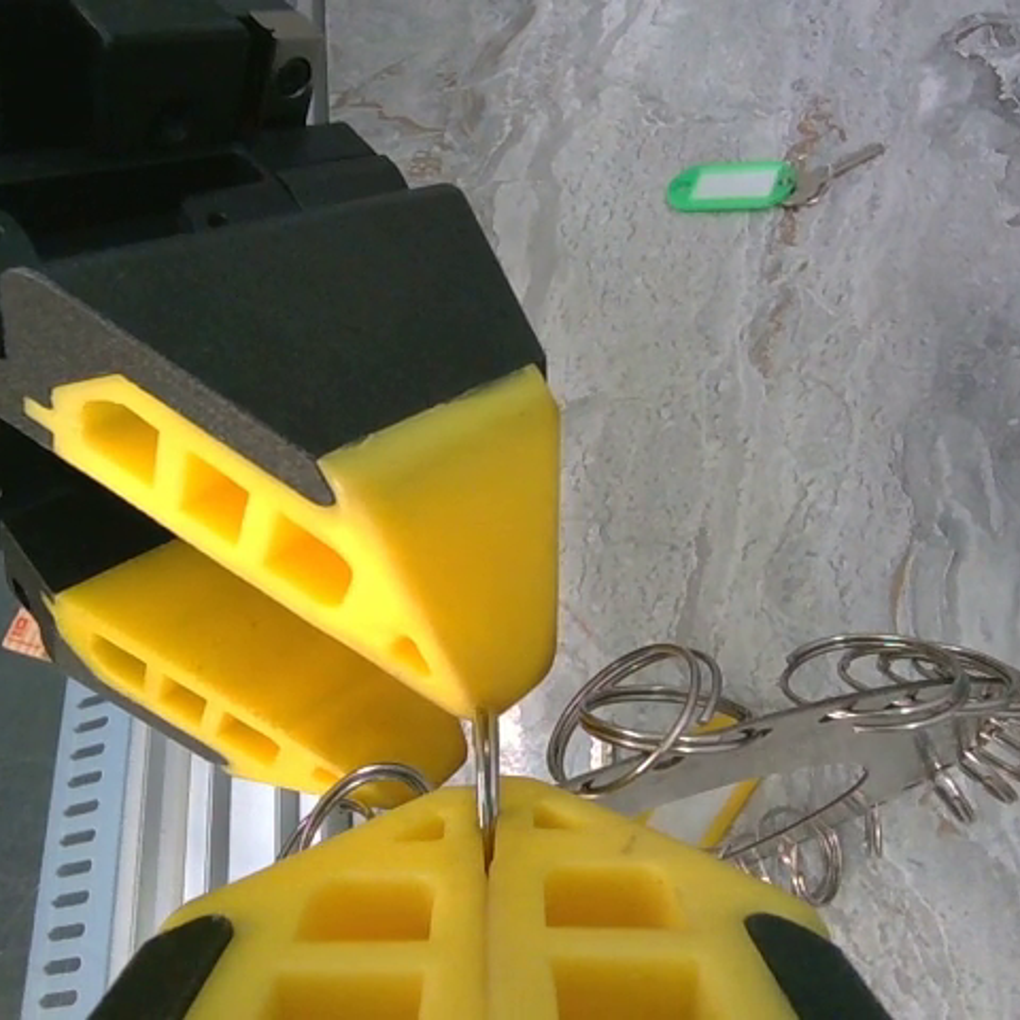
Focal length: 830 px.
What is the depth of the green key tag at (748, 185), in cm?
31.1
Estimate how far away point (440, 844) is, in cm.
7.6
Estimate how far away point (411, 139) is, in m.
0.416
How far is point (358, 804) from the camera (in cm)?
11.9
